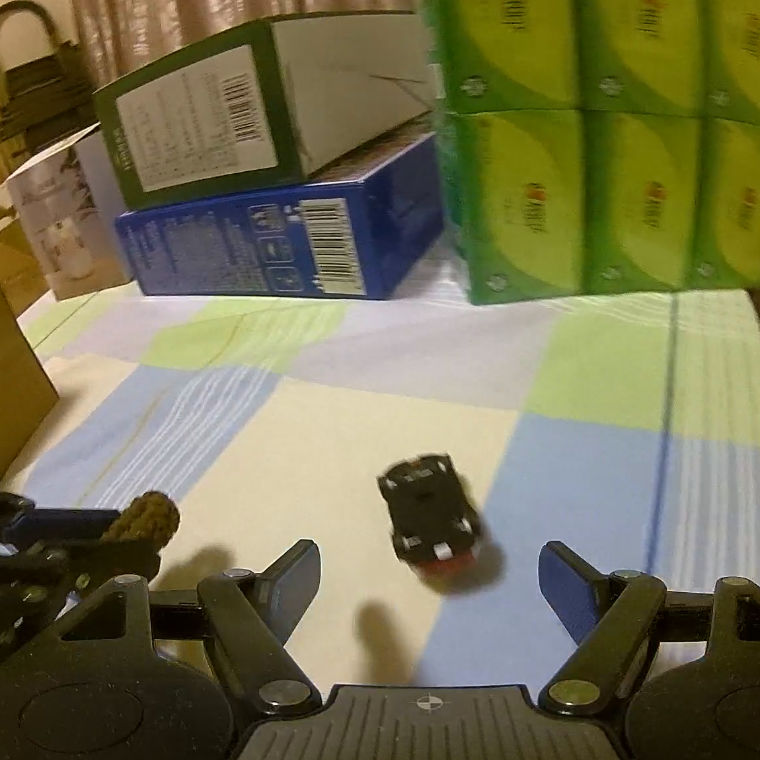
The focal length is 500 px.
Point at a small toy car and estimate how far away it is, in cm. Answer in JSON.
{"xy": [431, 513], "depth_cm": 19.0}
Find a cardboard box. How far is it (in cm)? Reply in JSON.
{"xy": [259, 104], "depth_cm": 25.8}
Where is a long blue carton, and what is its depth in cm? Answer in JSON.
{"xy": [347, 232], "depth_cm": 31.1}
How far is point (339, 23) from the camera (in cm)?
27.2
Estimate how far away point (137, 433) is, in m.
0.277
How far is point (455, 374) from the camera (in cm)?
27.8
